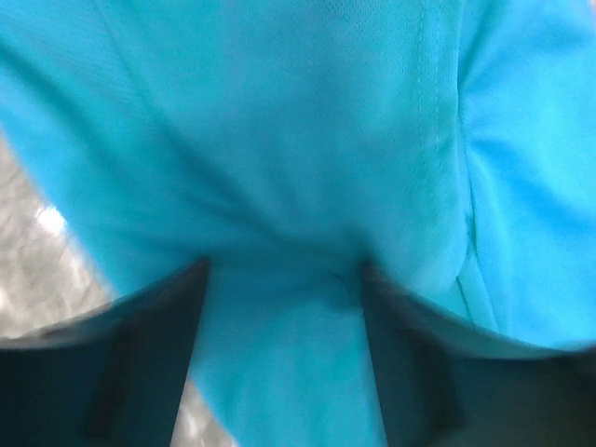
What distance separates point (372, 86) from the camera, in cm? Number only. 13.6
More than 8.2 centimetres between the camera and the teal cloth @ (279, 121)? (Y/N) Y
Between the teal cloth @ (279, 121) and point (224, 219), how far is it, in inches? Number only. 1.7
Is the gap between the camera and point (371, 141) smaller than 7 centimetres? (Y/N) N
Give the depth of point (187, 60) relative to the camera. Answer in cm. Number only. 12.5
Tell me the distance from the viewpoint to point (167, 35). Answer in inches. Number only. 4.8
